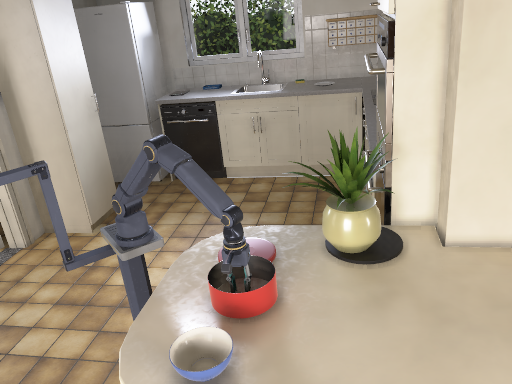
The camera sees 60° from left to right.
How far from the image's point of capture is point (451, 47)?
133.6cm

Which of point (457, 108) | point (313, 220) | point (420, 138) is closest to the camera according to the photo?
point (457, 108)

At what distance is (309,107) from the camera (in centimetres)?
434.1

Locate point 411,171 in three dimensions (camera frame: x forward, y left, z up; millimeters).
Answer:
(1546, -540, 71)

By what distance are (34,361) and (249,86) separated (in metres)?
3.349

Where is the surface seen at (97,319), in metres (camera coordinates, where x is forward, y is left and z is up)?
(2.781, 0.990, -0.797)

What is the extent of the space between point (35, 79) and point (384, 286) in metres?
3.198

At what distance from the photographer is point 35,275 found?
10.994 ft

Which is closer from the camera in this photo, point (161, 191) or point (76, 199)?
point (76, 199)

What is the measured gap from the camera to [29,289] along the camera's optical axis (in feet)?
10.428

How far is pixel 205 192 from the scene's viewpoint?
3.933ft

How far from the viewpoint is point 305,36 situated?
4.630 m

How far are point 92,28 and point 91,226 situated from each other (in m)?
1.946

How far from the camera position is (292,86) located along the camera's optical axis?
455.0 cm

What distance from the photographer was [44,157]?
370.9cm

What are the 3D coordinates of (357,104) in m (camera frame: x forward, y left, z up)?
(4.234, -0.965, 0.832)

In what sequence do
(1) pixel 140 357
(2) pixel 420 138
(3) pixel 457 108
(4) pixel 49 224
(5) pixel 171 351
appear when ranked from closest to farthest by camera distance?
1. (5) pixel 171 351
2. (1) pixel 140 357
3. (3) pixel 457 108
4. (2) pixel 420 138
5. (4) pixel 49 224

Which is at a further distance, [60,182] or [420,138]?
[60,182]

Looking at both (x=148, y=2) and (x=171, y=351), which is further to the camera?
(x=148, y=2)

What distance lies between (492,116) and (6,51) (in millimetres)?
3442

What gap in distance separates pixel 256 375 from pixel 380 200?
104.2cm

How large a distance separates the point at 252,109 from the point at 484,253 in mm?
3301

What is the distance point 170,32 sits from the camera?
192.18 inches
